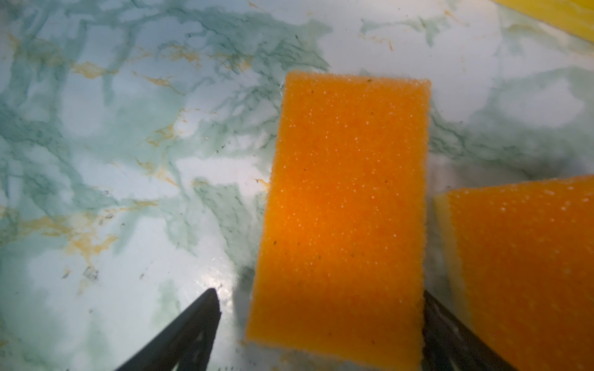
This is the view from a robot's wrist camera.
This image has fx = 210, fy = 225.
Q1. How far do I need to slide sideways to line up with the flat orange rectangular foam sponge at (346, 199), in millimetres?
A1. Right by 18 mm

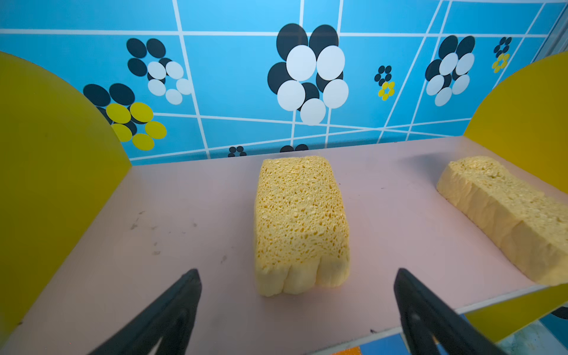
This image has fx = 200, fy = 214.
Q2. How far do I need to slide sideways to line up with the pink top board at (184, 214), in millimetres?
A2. Left by 105 mm

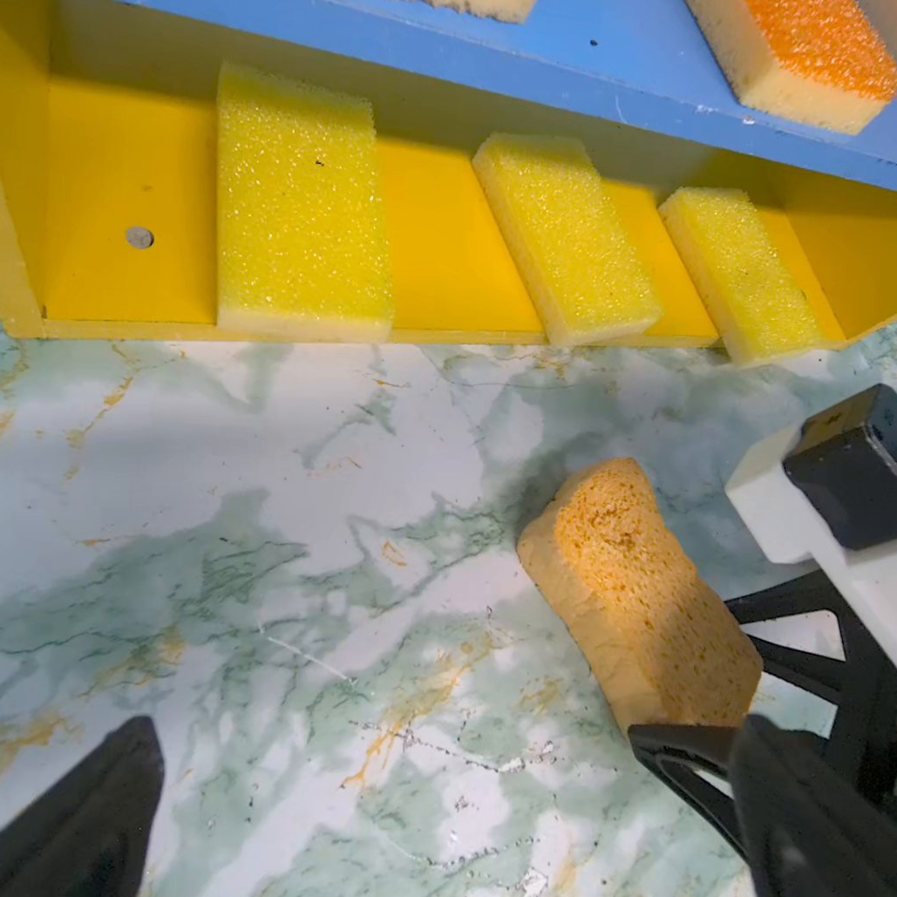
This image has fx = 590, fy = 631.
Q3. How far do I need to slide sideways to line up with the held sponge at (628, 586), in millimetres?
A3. Right by 80 mm

